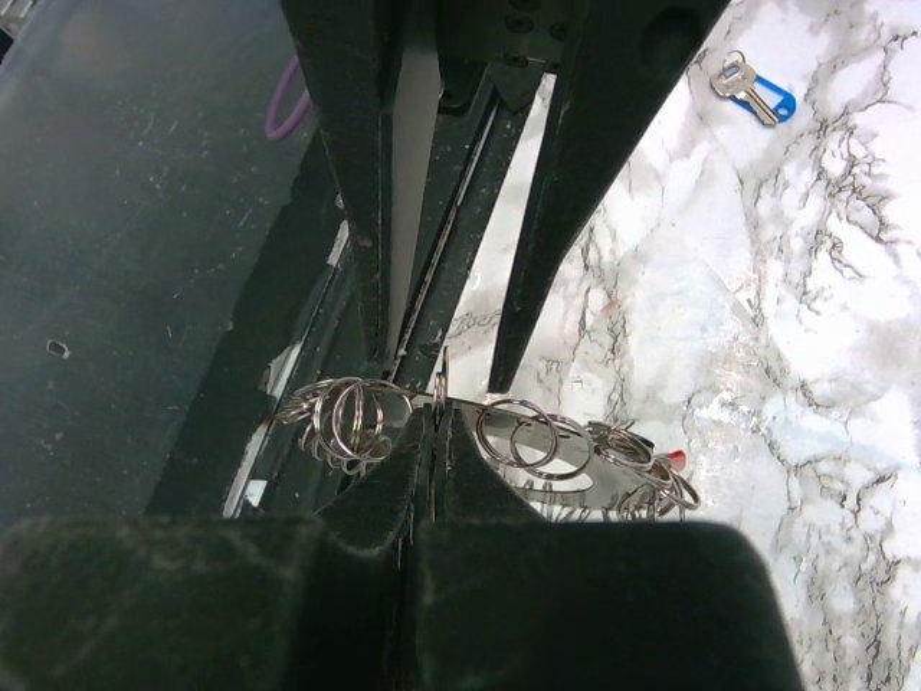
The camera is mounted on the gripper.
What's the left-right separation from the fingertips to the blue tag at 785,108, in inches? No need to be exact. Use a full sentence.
The left/right gap between the gripper fingers and the blue tag at 785,108 measures 8 in right.
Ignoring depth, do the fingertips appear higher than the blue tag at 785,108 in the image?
No.
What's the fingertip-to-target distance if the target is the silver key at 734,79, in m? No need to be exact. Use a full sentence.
The gap between the jaw tips and the silver key at 734,79 is about 0.34 m.
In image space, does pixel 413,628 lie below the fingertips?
Yes.
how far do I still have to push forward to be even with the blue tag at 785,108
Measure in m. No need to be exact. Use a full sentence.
The approach-axis offset between the TCP and the blue tag at 785,108 is 0.26 m.
